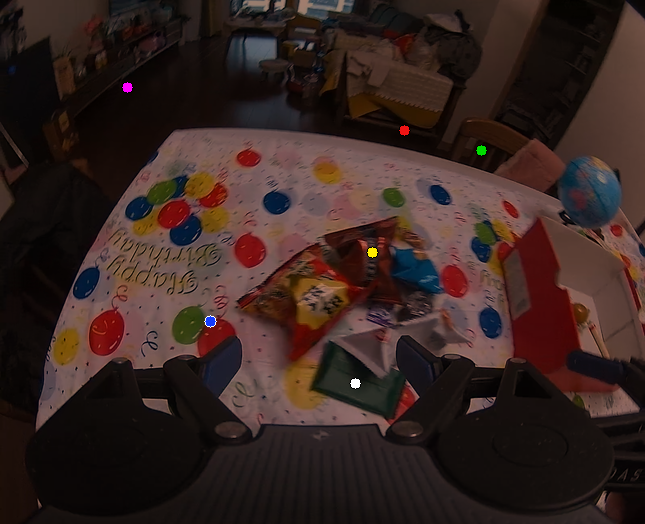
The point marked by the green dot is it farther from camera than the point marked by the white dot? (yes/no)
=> yes
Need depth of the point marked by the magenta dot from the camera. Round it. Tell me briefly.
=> 1.99 metres.
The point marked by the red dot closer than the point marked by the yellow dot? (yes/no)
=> no
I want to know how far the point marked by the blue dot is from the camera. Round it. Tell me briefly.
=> I'd estimate 0.28 metres.
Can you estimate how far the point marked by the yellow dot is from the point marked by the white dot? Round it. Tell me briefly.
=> Looks like 0.13 metres.
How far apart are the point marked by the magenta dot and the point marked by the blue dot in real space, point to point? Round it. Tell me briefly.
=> Around 2.93 metres, point to point.
